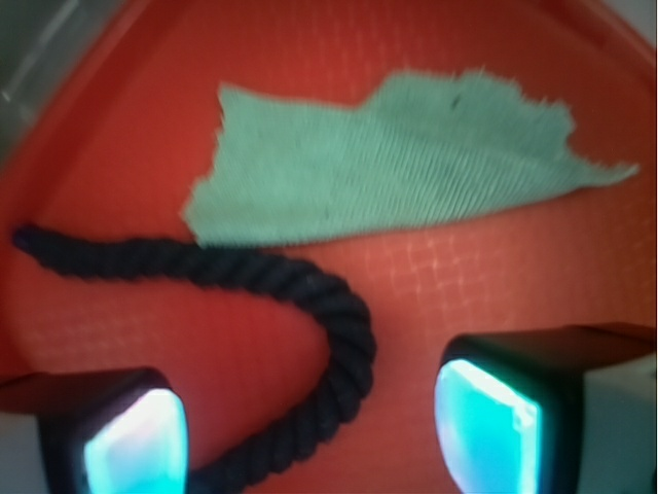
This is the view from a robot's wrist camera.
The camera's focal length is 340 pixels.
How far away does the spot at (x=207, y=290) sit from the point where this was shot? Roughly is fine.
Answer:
131 millimetres
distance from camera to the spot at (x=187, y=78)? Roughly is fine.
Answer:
141 millimetres
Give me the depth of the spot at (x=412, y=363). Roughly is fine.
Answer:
123 millimetres
